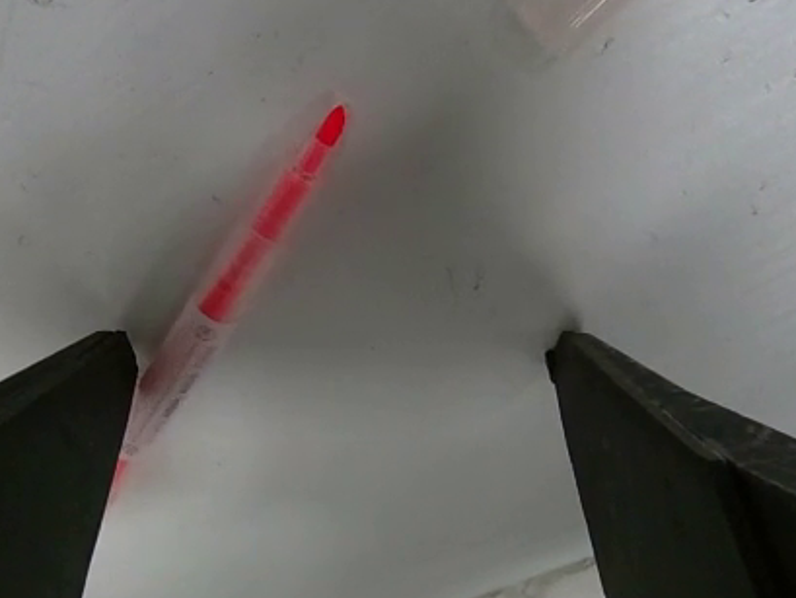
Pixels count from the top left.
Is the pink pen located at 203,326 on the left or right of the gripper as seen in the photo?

It's left for the pink pen located at 203,326.

